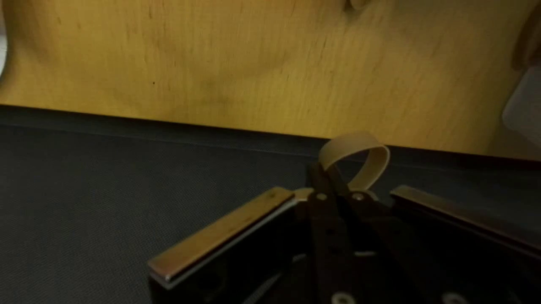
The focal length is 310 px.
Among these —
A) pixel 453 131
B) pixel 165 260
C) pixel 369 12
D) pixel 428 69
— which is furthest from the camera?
pixel 453 131

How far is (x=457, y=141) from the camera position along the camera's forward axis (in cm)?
32.3

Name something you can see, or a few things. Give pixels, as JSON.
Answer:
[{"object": "tan rubber band", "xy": [350, 142]}]

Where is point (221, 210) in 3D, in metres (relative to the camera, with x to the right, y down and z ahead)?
(-0.048, 0.058, 0.310)

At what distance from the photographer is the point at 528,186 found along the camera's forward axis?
1.168 feet

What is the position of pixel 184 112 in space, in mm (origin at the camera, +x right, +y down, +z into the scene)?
(-87, -41, 315)

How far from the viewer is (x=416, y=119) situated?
12.15 inches

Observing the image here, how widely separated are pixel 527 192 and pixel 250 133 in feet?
1.050

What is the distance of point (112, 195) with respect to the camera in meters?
0.308

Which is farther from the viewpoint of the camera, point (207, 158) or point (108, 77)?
point (207, 158)

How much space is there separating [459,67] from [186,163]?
0.910 feet

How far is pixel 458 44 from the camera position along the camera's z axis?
10.31 inches

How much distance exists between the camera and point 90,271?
261 mm

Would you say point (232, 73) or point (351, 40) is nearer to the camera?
point (351, 40)

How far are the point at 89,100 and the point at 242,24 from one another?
17.5cm

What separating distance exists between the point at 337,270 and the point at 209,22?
239mm

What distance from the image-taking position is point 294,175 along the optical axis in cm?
33.8

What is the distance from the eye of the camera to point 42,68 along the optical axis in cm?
29.2
